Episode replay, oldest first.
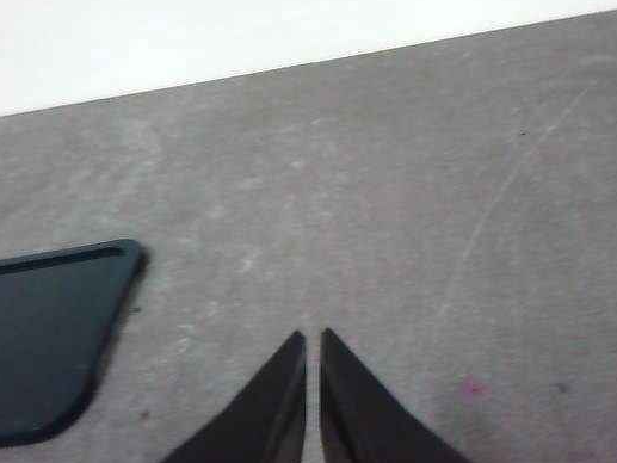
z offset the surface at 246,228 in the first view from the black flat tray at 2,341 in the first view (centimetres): 6
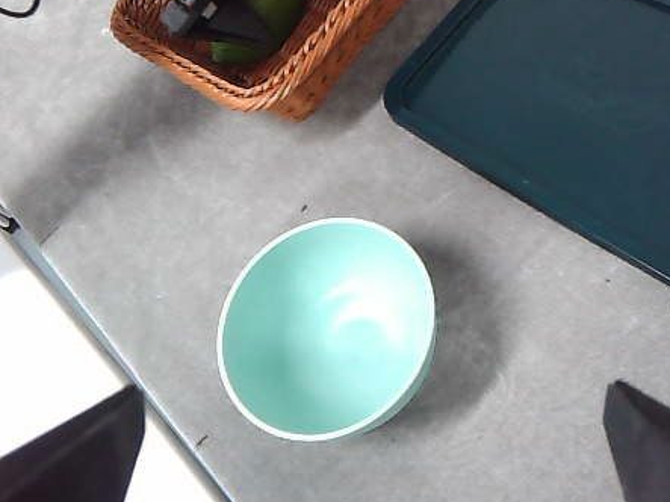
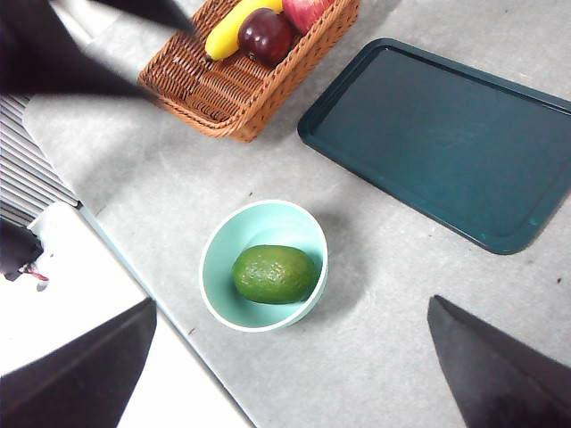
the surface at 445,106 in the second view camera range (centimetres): 44
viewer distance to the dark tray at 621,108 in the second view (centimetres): 39
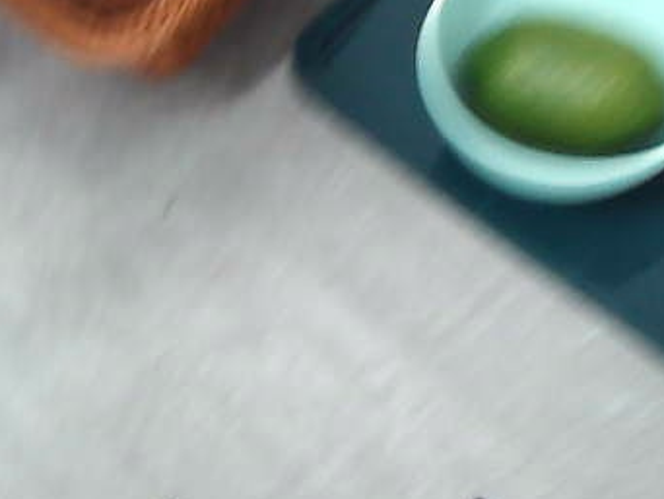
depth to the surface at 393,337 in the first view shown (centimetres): 28
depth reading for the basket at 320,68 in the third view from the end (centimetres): 45
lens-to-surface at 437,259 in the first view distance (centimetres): 32
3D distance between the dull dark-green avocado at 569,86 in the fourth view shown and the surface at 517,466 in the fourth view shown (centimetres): 15
